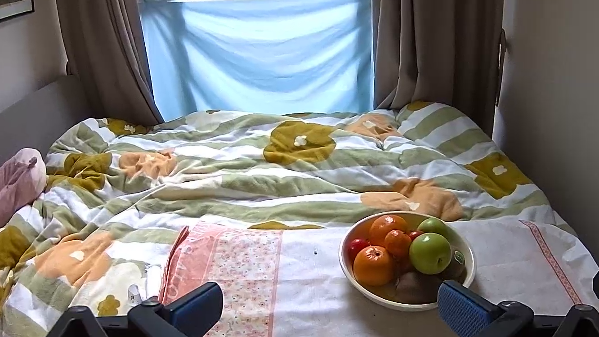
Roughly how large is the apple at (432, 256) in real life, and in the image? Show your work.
Real span ≈ 5.3 cm
Opposite edges: (420, 235), (441, 271)
Span in the image = √((441 - 420)² + (271 - 235)²) = 42 px
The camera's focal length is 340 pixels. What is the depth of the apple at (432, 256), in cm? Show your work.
Distance = focal length · real span / span in the image = 340 · 5.3 / 42 = 42.9 cm
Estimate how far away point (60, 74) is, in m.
1.188
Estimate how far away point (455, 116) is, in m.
1.222
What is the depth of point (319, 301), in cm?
44.2
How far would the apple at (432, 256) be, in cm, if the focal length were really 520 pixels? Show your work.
Distance = focal length · real span / span in the image = 520 · 5.3 / 42 = 65.6 cm
